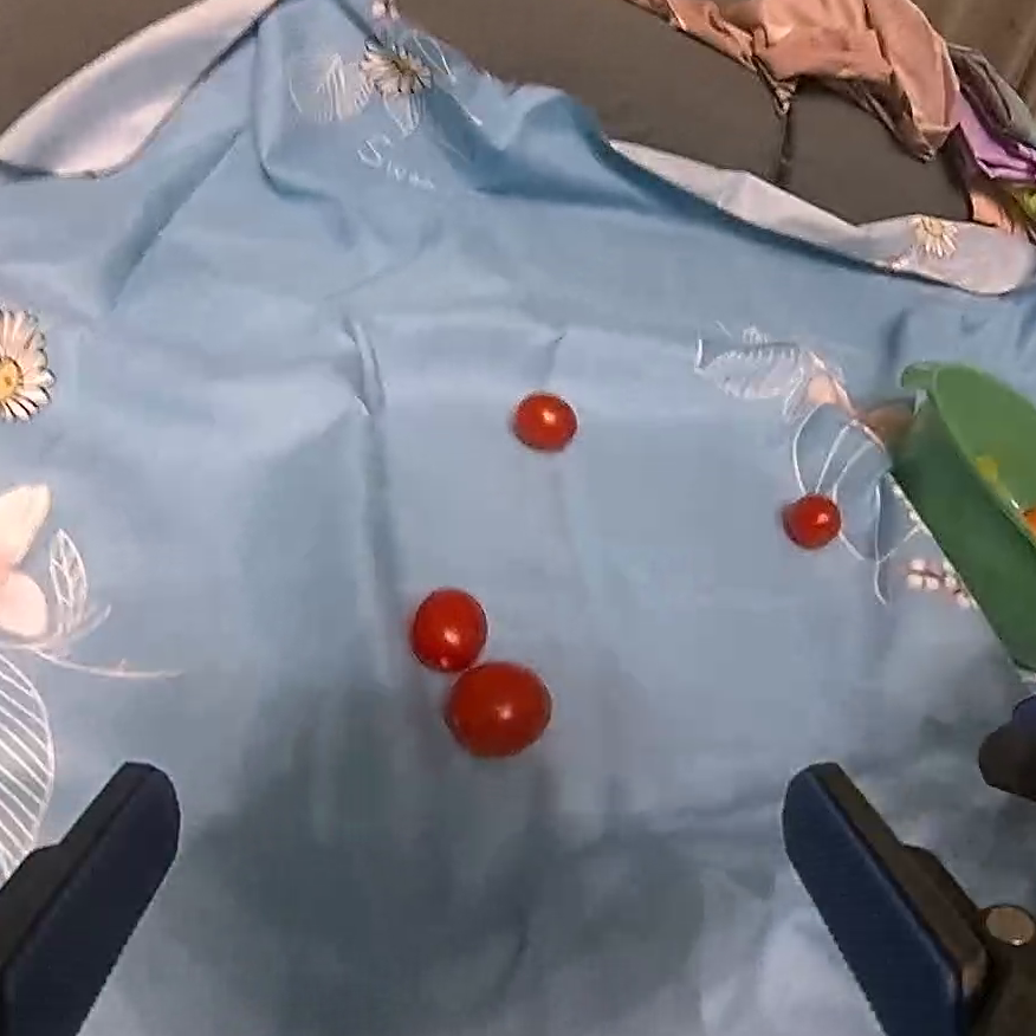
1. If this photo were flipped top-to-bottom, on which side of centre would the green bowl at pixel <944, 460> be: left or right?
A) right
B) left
A
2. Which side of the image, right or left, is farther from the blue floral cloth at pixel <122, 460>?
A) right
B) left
A
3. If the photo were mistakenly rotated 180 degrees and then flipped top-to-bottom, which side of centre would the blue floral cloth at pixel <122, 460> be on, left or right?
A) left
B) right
B
